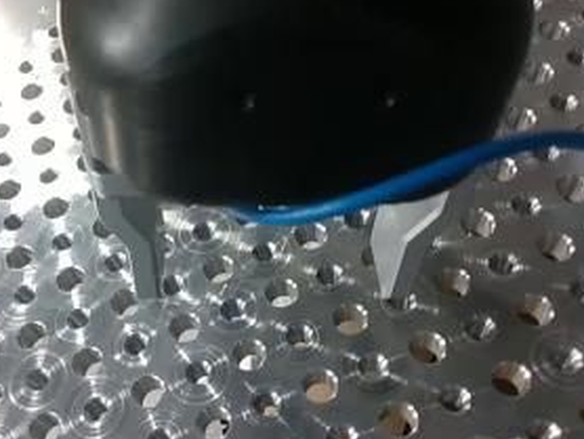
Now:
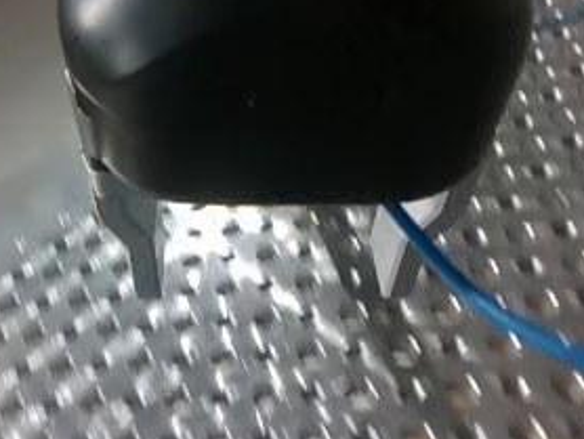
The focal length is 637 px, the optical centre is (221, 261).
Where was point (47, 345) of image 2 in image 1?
out of view
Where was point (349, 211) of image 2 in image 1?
hidden
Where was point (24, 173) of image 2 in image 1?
out of view
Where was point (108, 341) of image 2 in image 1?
[25, 270]
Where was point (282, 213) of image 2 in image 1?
hidden
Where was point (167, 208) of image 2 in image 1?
[37, 115]
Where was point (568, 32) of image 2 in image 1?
out of view
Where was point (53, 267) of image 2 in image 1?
out of view
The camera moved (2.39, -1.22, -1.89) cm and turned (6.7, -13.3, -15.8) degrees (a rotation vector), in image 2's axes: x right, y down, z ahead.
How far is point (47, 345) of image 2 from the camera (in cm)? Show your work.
In image 1: out of view, so can't triangulate
Estimated depth: about 22.6 cm
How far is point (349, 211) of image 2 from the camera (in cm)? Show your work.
In image 1: hidden, so can't triangulate
Estimated depth: about 23.9 cm
